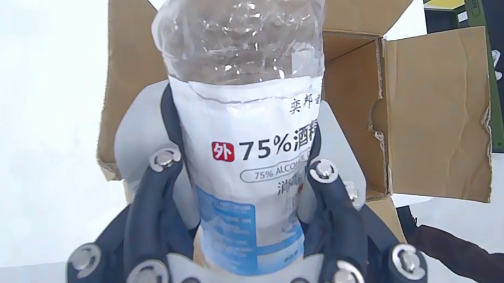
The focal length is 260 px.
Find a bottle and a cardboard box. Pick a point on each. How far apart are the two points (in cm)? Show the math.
Bottle: at (239, 29), depth ≈ 7.8 cm
Cardboard box: at (411, 103), depth ≈ 36.3 cm
Gap across the image ≈ 23.5 cm
Depth gap = 36.3 - 7.8 = 28.5 cm
Total distance = sqrt(gap across the image^2 + depth gap^2) = sqrt(23.5^2 + 28.5^2) = 36.9 cm
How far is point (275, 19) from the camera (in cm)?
8.0
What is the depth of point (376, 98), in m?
0.394
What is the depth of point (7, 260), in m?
0.368
